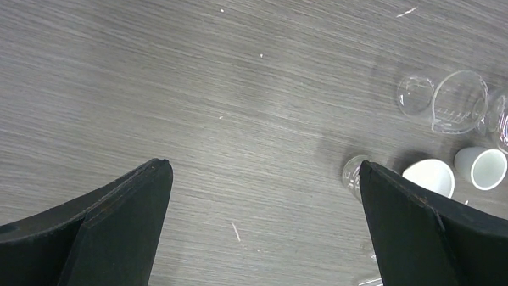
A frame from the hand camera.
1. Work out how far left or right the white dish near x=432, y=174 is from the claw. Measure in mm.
182 millimetres to the right
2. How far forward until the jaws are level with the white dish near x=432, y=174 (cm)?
Around 10.8 centimetres
